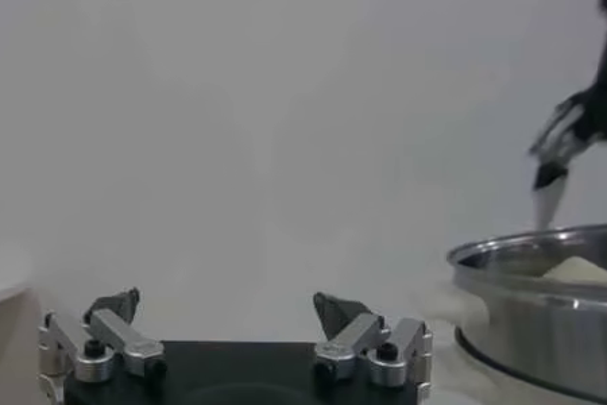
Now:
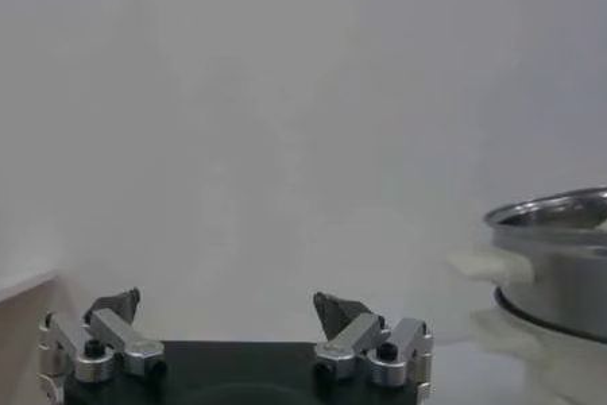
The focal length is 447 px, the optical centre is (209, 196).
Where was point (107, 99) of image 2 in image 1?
[87, 113]
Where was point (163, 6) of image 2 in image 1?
[148, 24]
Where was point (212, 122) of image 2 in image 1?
[191, 142]
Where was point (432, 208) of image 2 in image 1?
[403, 238]
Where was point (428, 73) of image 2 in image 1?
[403, 105]
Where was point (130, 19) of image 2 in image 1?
[114, 35]
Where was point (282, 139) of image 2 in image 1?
[259, 163]
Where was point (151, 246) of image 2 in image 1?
[124, 263]
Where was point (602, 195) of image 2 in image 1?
[557, 236]
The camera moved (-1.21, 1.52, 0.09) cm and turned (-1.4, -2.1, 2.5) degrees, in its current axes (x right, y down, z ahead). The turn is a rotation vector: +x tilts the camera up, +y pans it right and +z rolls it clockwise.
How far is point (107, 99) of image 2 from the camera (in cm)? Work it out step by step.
Match in image 1: (87, 113)
Lens distortion: small
Corrected for the turn = (87, 113) rotated by (1.4, 2.1, -2.5) degrees = (100, 108)
Shift in y = 108 − 99 = 9 px, too small to triangulate
Estimated depth ≈ 76.7 cm
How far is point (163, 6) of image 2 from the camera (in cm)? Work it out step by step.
Match in image 1: (148, 24)
Lens distortion: small
Corrected for the turn = (148, 24) rotated by (1.4, 2.1, -2.5) degrees = (156, 15)
Shift in y = 15 − 6 = 9 px, too small to triangulate
Estimated depth ≈ 74.7 cm
